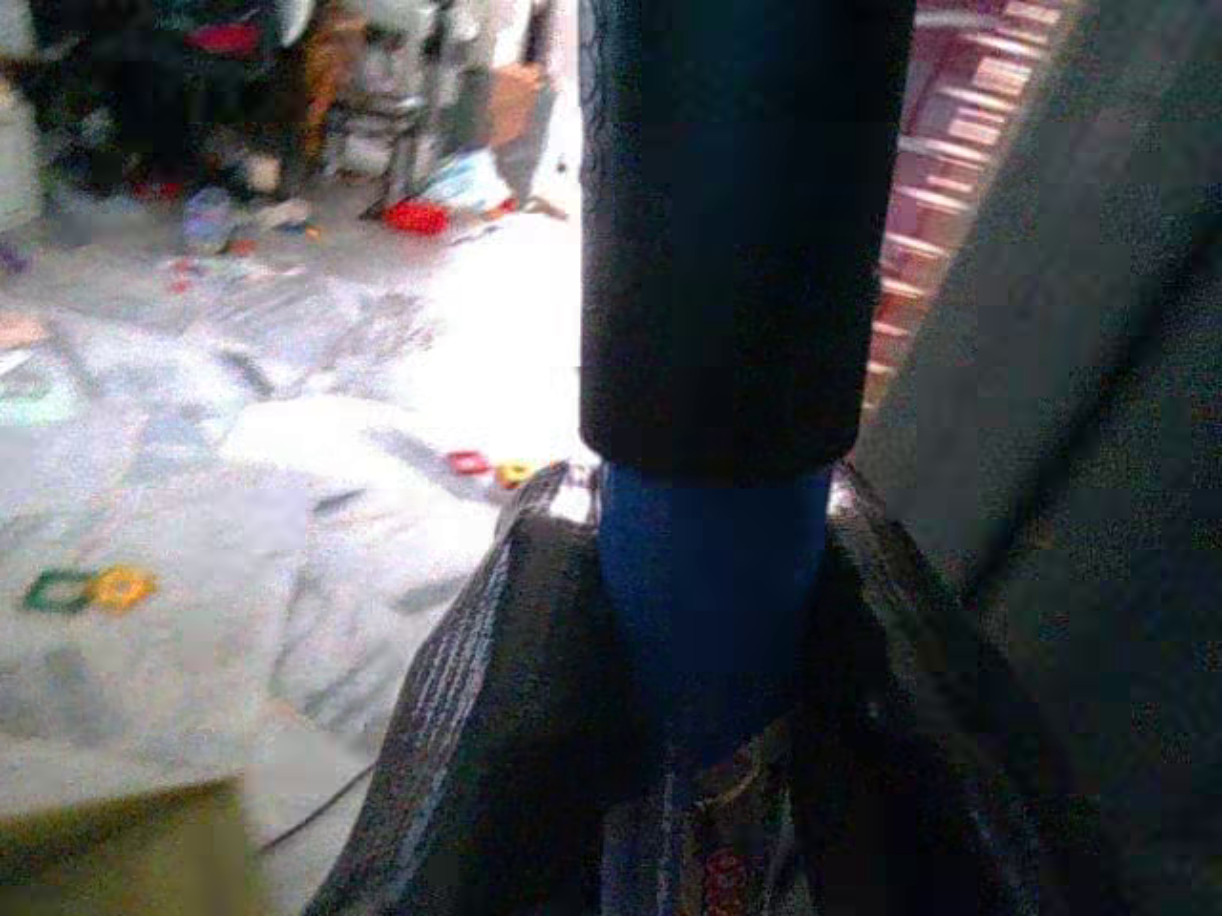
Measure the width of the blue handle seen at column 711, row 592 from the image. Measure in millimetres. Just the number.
16
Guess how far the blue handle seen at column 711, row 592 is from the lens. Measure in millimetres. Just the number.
62
